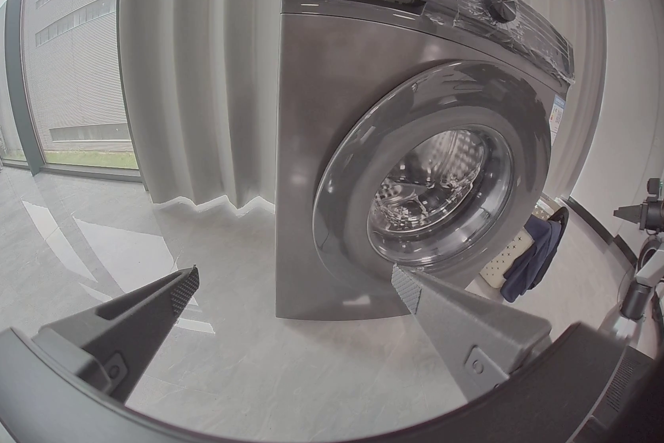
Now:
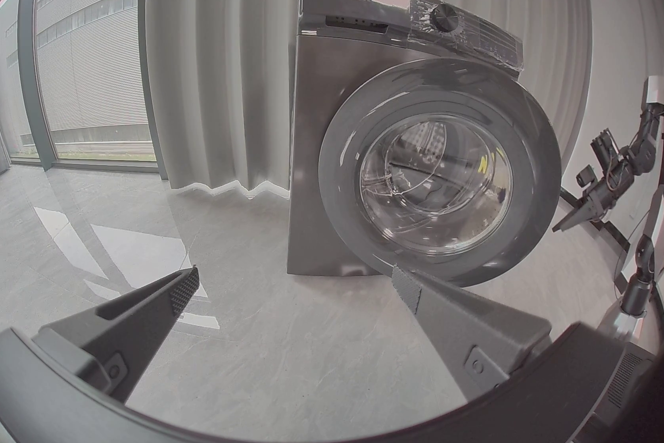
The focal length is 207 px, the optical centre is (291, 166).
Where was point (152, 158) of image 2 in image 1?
[136, 167]
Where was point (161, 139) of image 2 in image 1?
[140, 150]
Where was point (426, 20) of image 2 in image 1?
[477, 3]
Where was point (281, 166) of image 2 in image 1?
[271, 179]
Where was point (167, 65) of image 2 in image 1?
[144, 65]
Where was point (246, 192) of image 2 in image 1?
[235, 210]
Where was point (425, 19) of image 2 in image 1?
[475, 1]
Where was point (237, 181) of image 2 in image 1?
[225, 196]
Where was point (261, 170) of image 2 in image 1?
[251, 185]
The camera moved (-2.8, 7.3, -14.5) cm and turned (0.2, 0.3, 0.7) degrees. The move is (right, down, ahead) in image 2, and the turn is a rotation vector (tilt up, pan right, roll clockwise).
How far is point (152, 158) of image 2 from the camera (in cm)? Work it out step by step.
Match in image 1: (136, 167)
Lens distortion: too large to triangulate
Depth ≈ 130.4 cm
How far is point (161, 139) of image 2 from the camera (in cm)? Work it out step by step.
Match in image 1: (140, 150)
Lens distortion: too large to triangulate
Depth ≈ 94.8 cm
